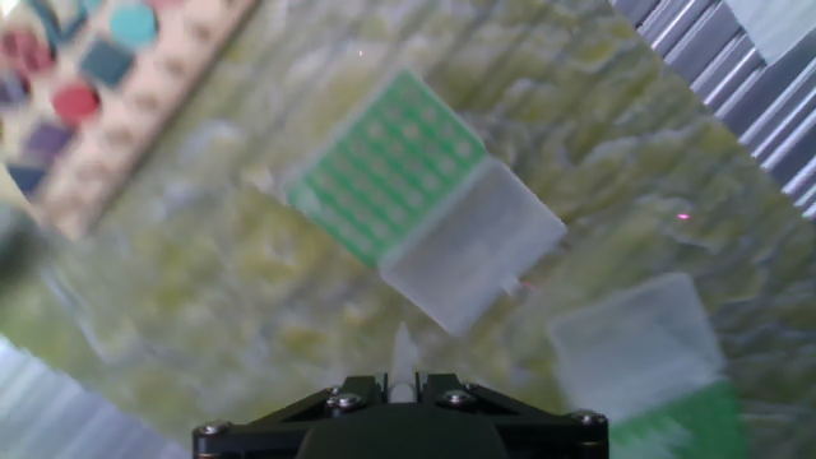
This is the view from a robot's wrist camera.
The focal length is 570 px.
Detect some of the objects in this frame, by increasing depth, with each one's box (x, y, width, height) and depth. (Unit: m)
1. red wooden block: [0, 28, 55, 50]; 0.461 m
2. purple wooden block: [0, 73, 29, 34]; 0.470 m
3. teal wooden block: [80, 38, 55, 51]; 0.472 m
4. wooden shape puzzle board: [0, 0, 255, 238]; 0.478 m
5. red wooden block: [51, 82, 48, 44]; 0.479 m
6. purple wooden block: [23, 121, 52, 43]; 0.486 m

